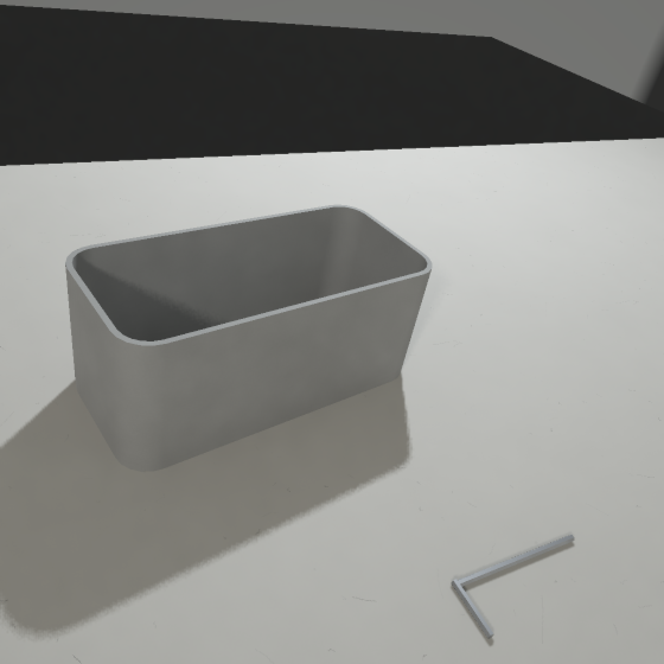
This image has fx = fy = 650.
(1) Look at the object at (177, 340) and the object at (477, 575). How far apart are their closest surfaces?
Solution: 11 centimetres
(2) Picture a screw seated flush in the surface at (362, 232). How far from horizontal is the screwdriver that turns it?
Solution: 0°
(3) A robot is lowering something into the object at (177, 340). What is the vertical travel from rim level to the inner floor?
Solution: 7 centimetres
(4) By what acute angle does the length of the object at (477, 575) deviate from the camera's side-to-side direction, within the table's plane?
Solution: 27°
